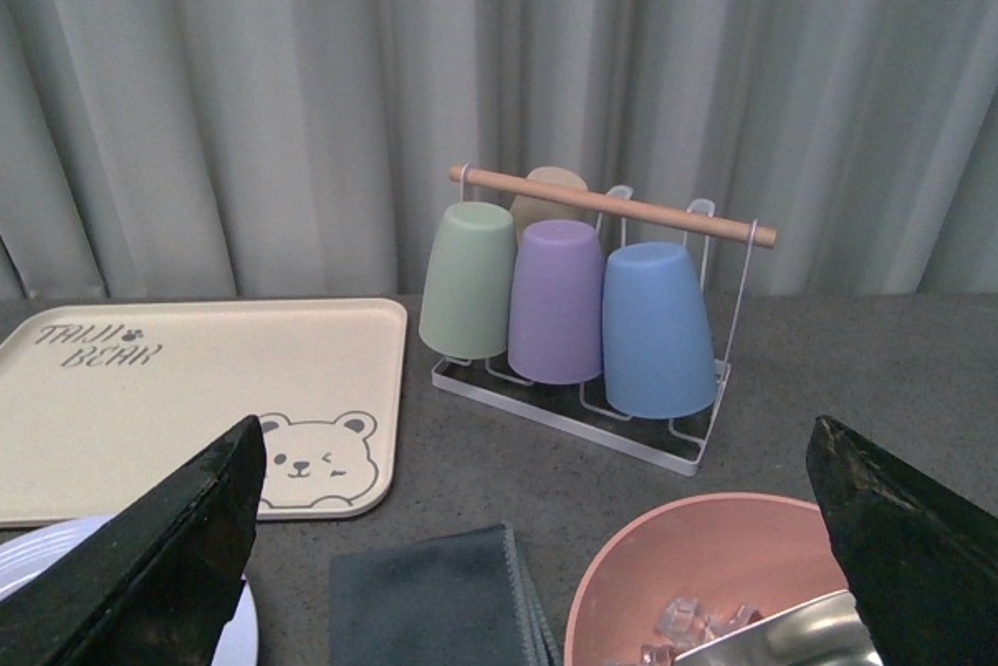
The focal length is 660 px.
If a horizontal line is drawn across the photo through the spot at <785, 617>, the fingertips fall above it.
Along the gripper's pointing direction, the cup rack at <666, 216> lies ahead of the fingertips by 356mm.
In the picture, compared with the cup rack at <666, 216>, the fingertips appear lower.
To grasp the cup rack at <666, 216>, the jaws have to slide right.
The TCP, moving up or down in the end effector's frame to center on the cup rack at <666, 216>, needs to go 123mm down.
